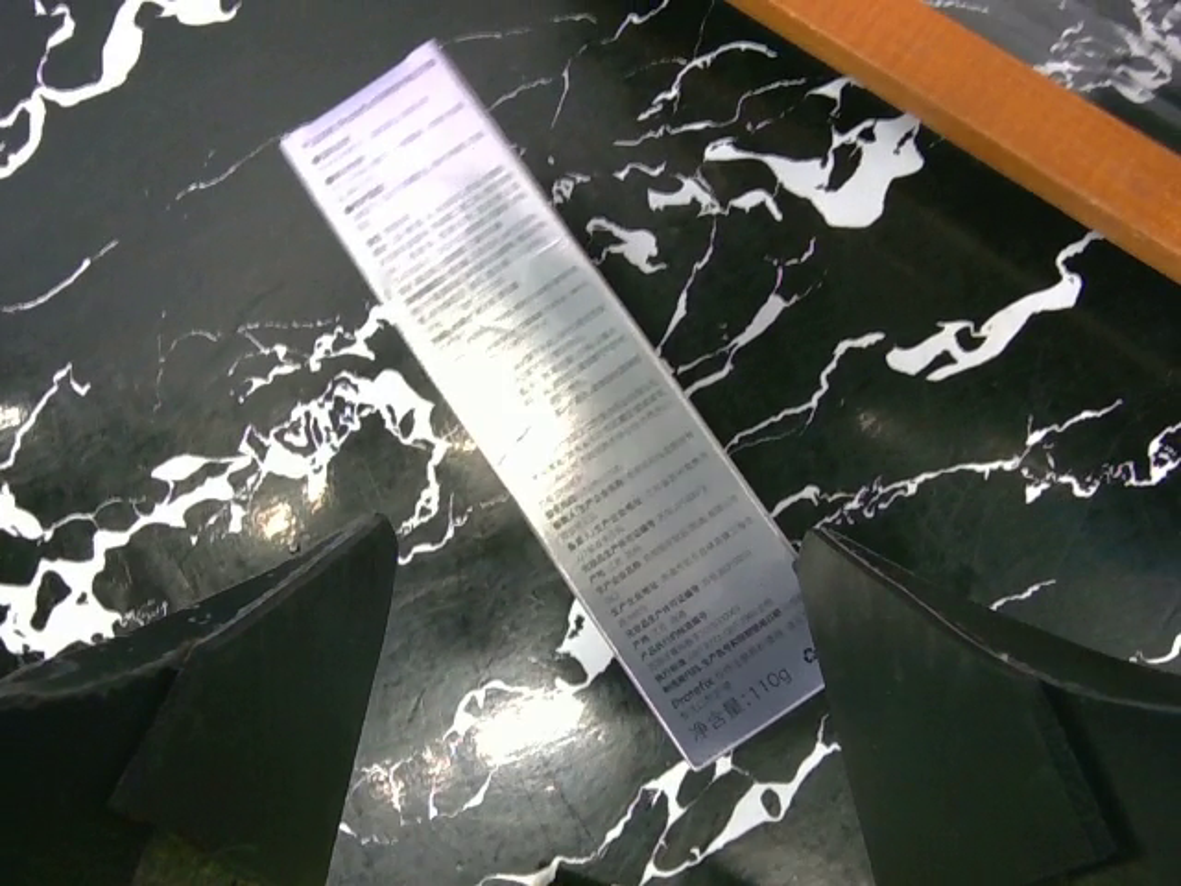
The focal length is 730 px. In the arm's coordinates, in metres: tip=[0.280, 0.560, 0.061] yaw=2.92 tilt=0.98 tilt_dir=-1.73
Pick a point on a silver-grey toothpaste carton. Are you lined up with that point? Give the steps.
Silver-grey toothpaste carton: pixel (554, 399)
Going straight down, the gripper lands at: (591, 544)
Gap right in the image ~ -0.008 m
Gap up in the image ~ 0.031 m
Image right, in the arm's axes = (cos(yaw), sin(yaw)) = (cos(2.92), sin(2.92)) = (-0.976, 0.220)
Image up, in the arm's axes = (-sin(yaw), cos(yaw)) = (-0.220, -0.976)
Move = gap right * image right + gap up * image up = -0.008 * (-0.976, 0.220) + 0.031 * (-0.220, -0.976) = (0.001, -0.032) m
New position = tip + move = (0.280, 0.560) + (0.001, -0.032) = (0.281, 0.528) m
Distance to move = sqrt(0.001**2 + (-0.032)**2) = 0.032 m
Lined up (within 0.02 m)? 0.032 >= 0.02, so no
